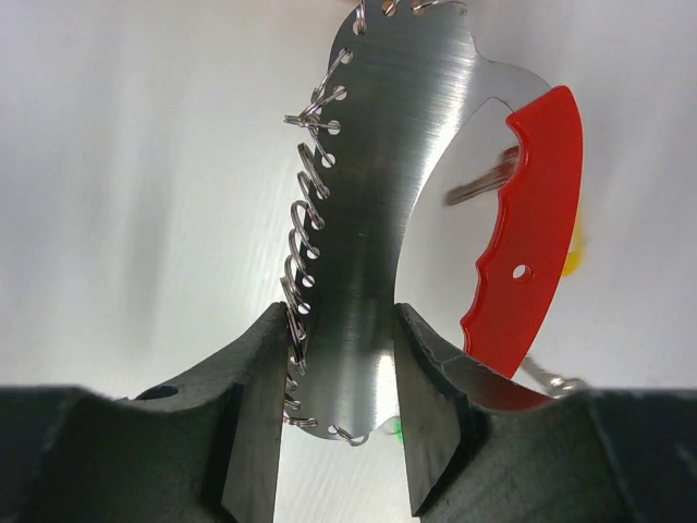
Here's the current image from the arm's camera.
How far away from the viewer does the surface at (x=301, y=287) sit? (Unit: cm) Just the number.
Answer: 14.2
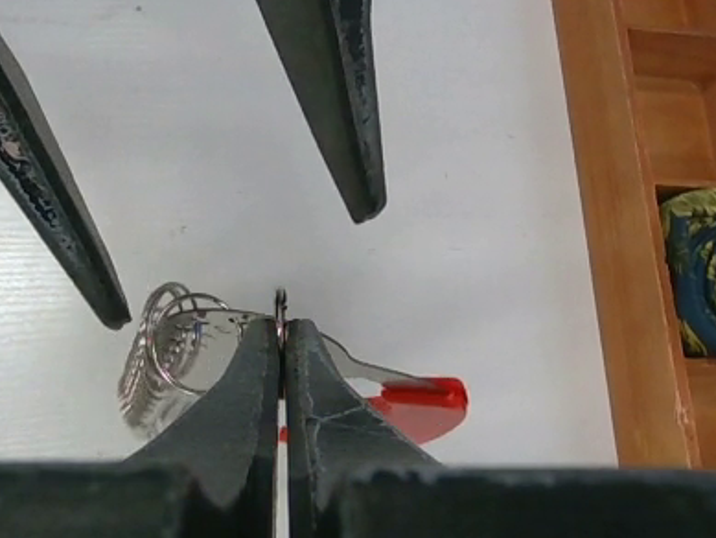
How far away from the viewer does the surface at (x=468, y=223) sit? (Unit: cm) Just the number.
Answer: 36.7
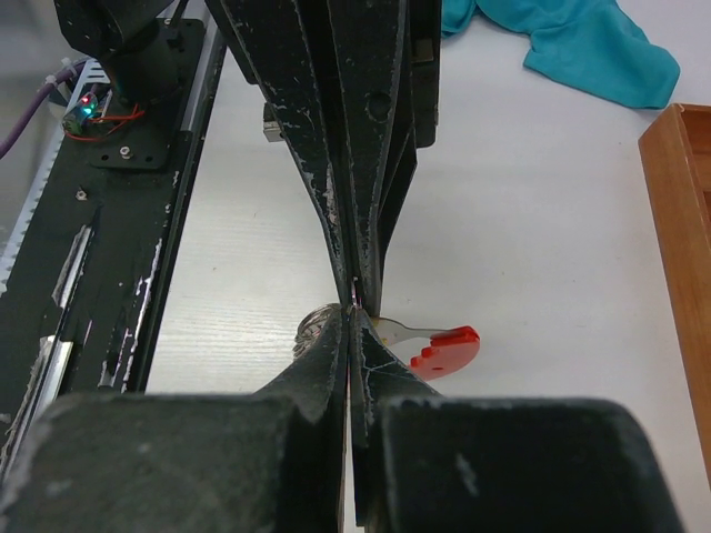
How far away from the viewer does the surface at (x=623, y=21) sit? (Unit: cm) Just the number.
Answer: 43.0
